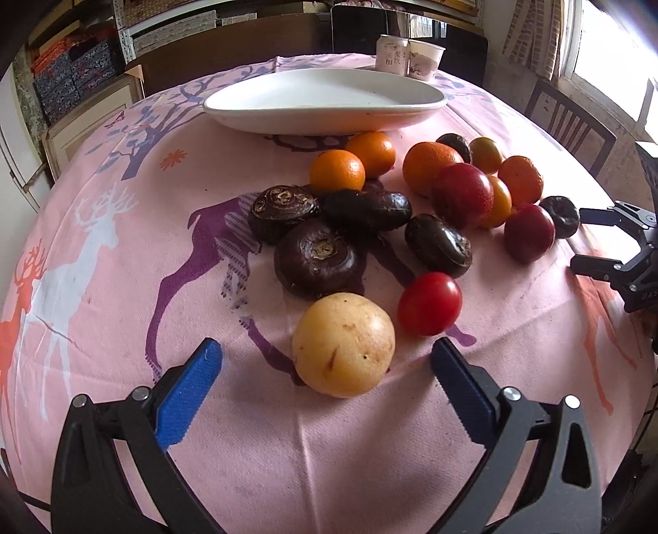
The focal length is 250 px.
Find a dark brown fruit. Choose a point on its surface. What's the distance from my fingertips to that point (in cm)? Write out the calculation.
Where the fingertips would meet: at (325, 336), depth ≈ 13.1 cm
Dark brown fruit: at (279, 208), depth ≈ 13.4 cm
Forward = object depth − fingertip depth = 13.4 − 13.1 = 0.3 cm
Right of the fingertips ≈ -2.5 cm
Down from the fingertips ≈ -6.9 cm
Total distance = √(forward² + right² + down²) = √(0.3² + (-2.5)² + (-6.9)²) = 7.3 cm
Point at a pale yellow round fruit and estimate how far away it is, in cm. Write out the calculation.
Location: (344, 340)
Edges: (298, 323), (388, 367)
Size in the image = √((388 − 298)² + (367 − 323)²) = 100 px
Actual size ≈ 3.8 cm
Depth = focal length × actual size ÷ size in the image = 250 × 3.8 ÷ 100 = 9.5 cm
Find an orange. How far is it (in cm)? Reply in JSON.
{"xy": [373, 147], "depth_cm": 16.6}
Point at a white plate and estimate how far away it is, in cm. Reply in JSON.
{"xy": [309, 101], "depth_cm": 25.6}
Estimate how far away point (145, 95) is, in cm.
69.6
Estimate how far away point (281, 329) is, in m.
0.119
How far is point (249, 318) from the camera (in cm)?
12.2
